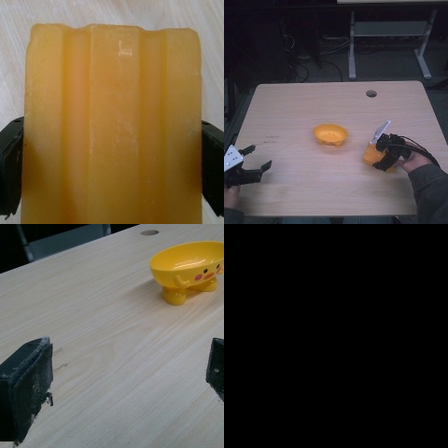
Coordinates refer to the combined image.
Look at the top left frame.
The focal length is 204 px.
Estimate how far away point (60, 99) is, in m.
0.073
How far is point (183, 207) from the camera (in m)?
0.072
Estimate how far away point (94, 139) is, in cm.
7.0
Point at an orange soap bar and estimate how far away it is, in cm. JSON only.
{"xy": [113, 126], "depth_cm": 7.1}
